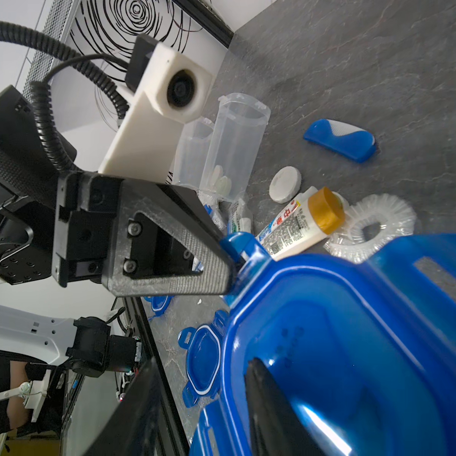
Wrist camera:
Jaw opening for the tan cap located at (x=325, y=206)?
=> Just about 28 mm.
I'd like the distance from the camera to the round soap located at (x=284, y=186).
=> 326 mm from the camera.
